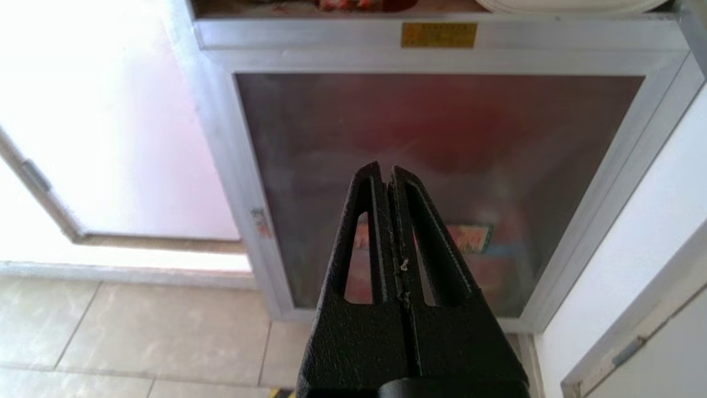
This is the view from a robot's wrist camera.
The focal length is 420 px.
the spot at <133, 25> observed depth ... 29.9 in.
farther one between the spot at <563, 244> and the spot at <255, 146> ... The spot at <563, 244>.
the spot at <563, 244> ↔ the spot at <191, 214> distance ... 35.8 in.
the spot at <191, 214> observed depth ... 45.5 in.
the spot at <95, 187> depth (from camera) ... 43.2 in.
camera depth of the spot at <25, 50> ... 31.9 in.
true distance the spot at <255, 146> to the spot at <25, 50> ... 21.4 in.
